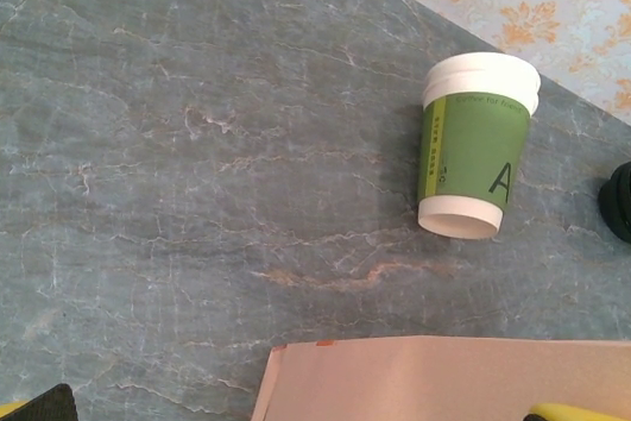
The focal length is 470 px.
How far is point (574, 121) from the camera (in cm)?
47.9
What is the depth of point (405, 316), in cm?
37.0
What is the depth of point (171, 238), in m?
0.331
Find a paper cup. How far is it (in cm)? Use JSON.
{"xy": [480, 95], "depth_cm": 34.7}
